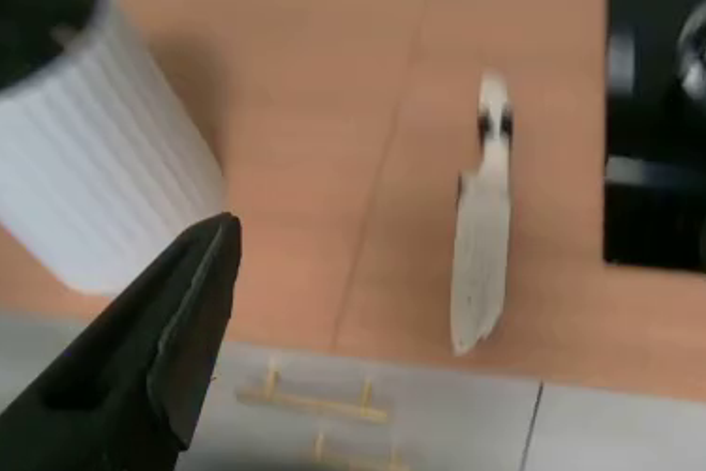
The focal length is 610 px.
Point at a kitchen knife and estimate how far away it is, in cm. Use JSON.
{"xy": [477, 244], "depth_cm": 43.6}
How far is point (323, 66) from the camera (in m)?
0.558
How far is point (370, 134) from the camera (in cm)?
51.2
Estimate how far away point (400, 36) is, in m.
0.571
